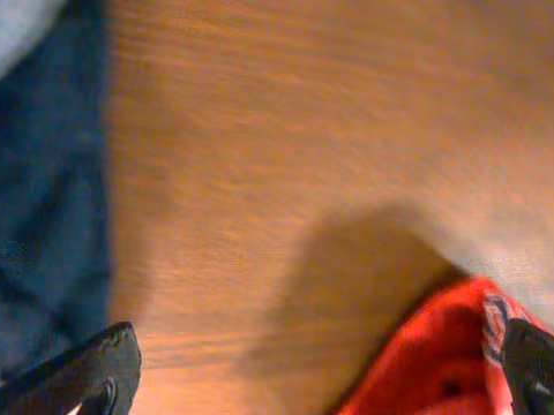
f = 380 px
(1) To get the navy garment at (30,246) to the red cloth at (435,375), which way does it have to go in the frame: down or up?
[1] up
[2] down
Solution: 2
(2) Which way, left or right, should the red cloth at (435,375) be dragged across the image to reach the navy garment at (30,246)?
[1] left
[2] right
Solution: 1
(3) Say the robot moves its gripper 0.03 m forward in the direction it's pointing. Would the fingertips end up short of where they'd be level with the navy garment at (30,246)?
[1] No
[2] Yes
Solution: 2
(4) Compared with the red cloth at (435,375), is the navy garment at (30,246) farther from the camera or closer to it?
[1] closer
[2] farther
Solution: 1
